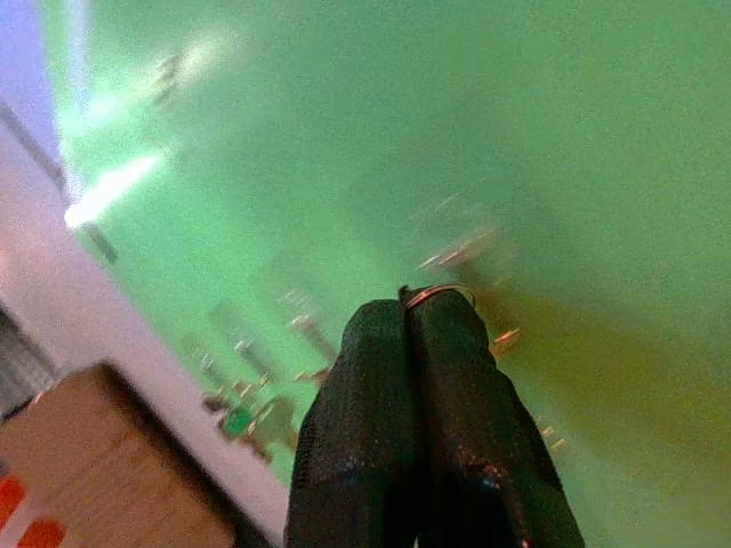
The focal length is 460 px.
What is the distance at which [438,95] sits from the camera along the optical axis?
0.089 metres

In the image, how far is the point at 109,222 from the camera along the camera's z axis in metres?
0.300

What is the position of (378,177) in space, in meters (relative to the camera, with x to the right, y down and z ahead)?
(0.003, -0.021, 0.111)

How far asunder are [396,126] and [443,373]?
55mm

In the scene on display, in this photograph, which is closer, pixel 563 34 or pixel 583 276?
pixel 563 34

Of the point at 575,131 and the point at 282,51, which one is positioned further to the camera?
the point at 282,51

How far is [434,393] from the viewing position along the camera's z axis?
0.220ft

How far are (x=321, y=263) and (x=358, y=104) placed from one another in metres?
0.061

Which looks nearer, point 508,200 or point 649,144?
point 649,144

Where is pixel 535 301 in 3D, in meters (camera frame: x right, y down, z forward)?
(0.038, 0.008, 0.102)

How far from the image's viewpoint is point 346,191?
0.399ft

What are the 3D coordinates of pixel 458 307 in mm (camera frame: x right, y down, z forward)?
(19, 8, 92)

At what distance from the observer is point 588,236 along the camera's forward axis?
0.086 meters

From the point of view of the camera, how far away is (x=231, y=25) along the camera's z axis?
0.113 meters

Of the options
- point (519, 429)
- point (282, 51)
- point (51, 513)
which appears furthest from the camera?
point (51, 513)

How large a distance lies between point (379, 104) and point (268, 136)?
0.043m

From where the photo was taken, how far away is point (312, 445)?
2.52 inches

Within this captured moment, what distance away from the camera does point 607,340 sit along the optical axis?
0.096 m

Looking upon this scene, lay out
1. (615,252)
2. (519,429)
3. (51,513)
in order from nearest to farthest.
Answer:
(519,429)
(615,252)
(51,513)

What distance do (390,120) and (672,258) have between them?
0.060 m

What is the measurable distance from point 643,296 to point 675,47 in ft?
0.142

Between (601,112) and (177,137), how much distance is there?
0.143m

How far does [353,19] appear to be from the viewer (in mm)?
91
